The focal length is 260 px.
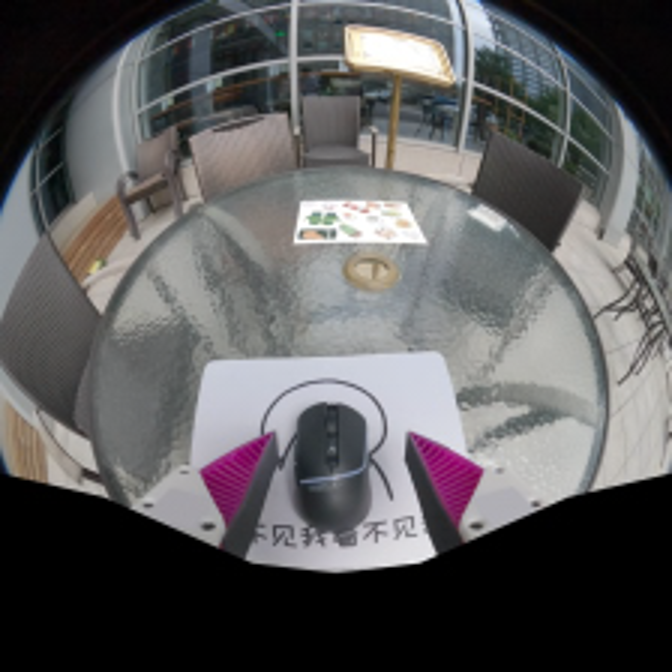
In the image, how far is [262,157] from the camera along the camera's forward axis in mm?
1019

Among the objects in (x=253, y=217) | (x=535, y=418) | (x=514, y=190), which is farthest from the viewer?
(x=514, y=190)

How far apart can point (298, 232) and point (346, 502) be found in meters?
0.396

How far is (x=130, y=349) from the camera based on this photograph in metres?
0.287

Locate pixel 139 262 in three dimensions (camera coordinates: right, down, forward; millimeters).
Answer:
(-398, -146, 401)

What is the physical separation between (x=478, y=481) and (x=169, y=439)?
279mm

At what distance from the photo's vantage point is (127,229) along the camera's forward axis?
6.811 ft

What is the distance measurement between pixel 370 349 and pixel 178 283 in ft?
1.023

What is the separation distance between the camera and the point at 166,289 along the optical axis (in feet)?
1.149

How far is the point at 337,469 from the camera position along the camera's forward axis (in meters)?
0.175

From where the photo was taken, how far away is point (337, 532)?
0.563ft

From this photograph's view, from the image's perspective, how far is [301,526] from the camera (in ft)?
0.586

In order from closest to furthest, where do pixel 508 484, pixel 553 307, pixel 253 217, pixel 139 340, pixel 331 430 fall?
pixel 508 484, pixel 331 430, pixel 139 340, pixel 553 307, pixel 253 217

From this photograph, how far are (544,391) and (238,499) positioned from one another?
339 millimetres

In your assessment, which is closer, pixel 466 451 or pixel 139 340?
pixel 466 451

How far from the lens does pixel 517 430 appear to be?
221mm

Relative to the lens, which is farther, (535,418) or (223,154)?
(223,154)

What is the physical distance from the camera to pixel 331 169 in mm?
602

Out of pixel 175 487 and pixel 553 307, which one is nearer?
pixel 175 487

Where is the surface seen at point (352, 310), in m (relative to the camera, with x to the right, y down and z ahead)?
(0.019, -0.030, 0.316)

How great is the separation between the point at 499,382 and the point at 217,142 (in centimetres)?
136.5

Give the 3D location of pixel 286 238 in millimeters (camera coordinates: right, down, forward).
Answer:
(-83, -159, 408)

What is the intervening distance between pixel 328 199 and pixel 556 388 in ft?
1.720
